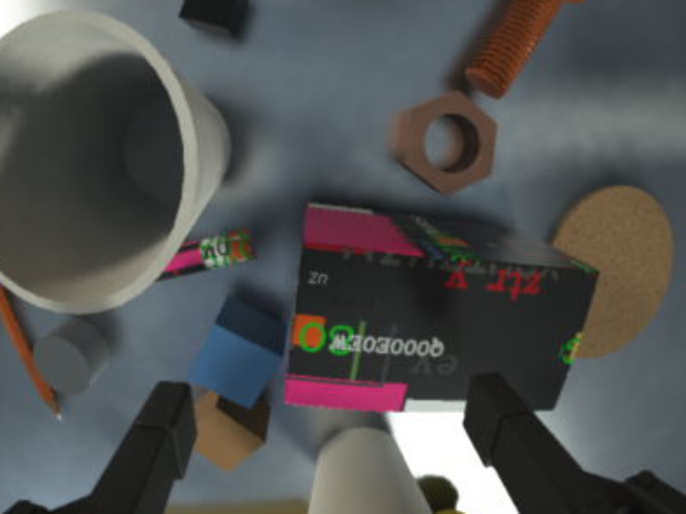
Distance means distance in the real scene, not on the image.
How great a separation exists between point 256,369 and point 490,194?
13.4 centimetres

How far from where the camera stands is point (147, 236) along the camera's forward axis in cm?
14.0

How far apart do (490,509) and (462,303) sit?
218 millimetres

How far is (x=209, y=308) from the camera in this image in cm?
20.6

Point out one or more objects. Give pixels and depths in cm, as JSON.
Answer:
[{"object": "battery", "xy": [210, 254], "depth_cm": 18.4}, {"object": "cup", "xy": [81, 161], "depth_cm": 14.5}, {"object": "box", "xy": [429, 312], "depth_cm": 13.5}, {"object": "cylinder", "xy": [70, 355], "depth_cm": 18.4}, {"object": "cube", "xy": [238, 354], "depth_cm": 17.8}, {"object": "block", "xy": [230, 429], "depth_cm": 19.1}]

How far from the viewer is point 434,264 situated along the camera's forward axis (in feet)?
0.430

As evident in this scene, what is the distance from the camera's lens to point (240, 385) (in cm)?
18.3

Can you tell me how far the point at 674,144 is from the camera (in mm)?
200

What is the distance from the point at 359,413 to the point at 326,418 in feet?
0.060

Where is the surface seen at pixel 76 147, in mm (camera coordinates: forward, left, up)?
(141, 101, 40)

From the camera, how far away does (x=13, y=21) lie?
0.156m

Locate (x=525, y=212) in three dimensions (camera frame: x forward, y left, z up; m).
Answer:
(0.204, -0.091, 0.020)

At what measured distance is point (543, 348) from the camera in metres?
0.143

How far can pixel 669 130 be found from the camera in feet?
0.649
